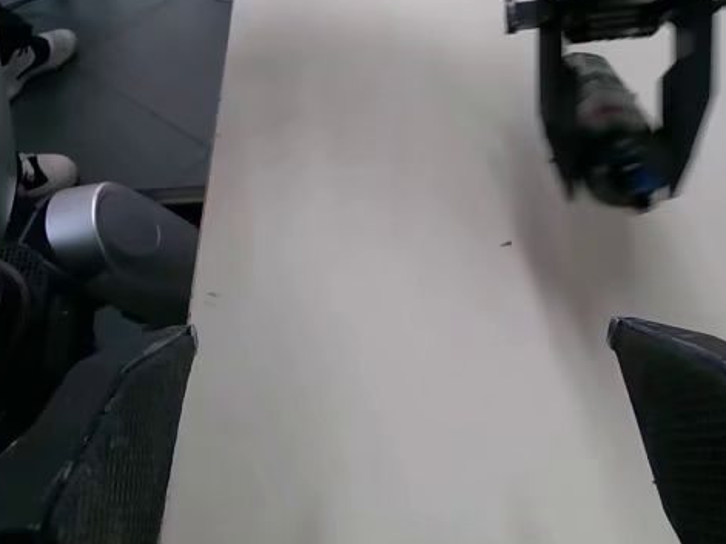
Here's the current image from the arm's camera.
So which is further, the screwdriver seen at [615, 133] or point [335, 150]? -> I'd go with point [335, 150].
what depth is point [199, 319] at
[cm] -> About 28.0 centimeters.
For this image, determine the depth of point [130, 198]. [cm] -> Maybe 45.6 centimeters.
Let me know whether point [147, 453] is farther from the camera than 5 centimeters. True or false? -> True.
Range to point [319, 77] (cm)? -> Around 38.1 centimeters.
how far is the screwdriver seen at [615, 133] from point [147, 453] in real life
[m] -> It comes to 0.206 meters.
